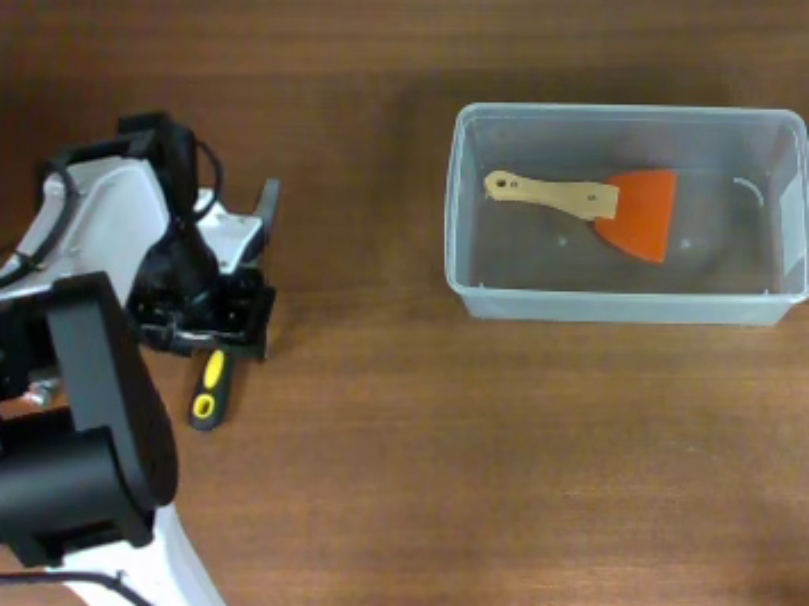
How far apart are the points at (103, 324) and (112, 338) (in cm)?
0.8
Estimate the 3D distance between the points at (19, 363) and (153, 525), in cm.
10.8
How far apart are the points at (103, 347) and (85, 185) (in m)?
0.177
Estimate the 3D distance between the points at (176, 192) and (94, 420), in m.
0.249
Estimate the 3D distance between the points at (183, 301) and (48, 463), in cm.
30.8
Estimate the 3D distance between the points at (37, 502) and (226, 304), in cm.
35.0
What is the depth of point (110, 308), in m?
0.512
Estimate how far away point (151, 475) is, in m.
0.516
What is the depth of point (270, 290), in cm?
88.4
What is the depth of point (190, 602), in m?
0.599
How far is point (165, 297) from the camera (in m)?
0.795
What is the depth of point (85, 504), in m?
0.509
